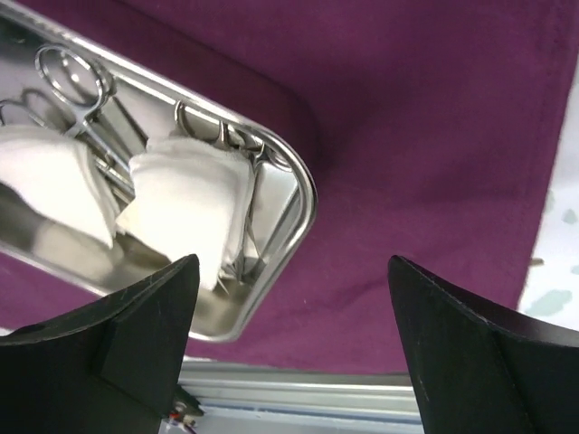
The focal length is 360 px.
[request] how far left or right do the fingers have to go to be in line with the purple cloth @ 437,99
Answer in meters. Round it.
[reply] Right: 0.05 meters
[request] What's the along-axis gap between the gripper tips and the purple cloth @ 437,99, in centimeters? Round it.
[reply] 4 centimeters
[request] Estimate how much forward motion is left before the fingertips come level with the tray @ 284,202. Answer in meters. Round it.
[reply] 0.04 meters
